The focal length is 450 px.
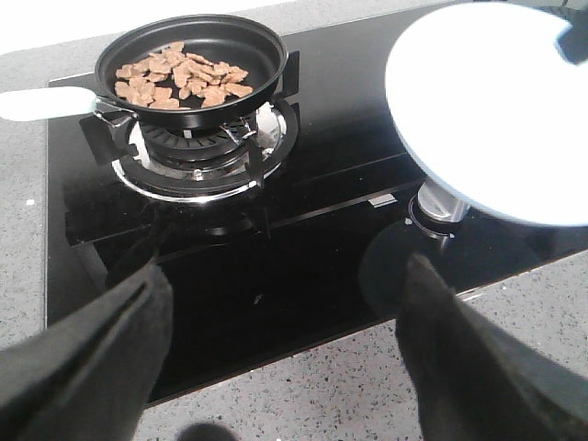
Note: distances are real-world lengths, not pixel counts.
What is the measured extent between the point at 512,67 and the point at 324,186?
17.4 centimetres

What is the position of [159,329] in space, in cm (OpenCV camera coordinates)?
(-3.0, 2.9, 10.1)

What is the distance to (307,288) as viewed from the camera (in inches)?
13.24

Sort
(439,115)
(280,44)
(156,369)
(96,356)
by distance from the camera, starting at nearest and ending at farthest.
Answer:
(96,356) → (156,369) → (439,115) → (280,44)

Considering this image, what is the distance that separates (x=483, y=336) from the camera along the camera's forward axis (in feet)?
0.262

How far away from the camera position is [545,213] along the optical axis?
0.261 m

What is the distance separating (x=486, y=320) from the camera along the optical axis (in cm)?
8.5

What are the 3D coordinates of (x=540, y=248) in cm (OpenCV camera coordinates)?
(19.3, 3.8, 35.6)

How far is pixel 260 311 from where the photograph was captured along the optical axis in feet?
1.065

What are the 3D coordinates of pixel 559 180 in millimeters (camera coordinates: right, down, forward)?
(159, -12, 273)

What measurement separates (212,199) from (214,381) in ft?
0.512

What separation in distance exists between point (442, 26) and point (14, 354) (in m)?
0.334

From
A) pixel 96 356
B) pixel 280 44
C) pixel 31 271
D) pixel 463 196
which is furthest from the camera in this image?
pixel 280 44

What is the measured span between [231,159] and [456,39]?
0.210 meters

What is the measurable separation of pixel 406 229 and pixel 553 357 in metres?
0.134

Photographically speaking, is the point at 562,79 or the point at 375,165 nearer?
the point at 562,79

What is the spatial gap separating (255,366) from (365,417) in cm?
7.6

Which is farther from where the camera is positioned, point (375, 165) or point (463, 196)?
point (375, 165)

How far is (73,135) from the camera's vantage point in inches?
18.39

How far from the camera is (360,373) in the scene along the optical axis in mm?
297

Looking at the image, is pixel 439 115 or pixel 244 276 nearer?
pixel 439 115

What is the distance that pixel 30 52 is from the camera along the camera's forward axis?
589 mm

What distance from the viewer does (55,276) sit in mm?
351
